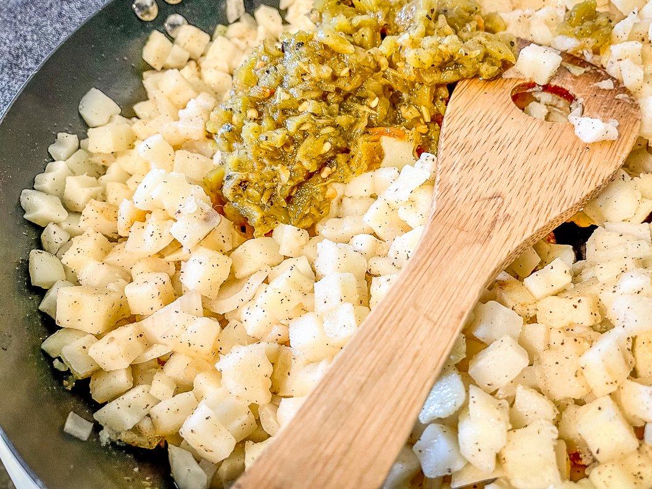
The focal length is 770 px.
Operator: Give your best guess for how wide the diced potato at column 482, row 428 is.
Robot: 0.4 inches
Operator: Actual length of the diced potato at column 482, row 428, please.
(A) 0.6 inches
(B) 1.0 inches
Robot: A
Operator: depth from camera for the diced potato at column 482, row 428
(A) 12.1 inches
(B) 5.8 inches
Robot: B
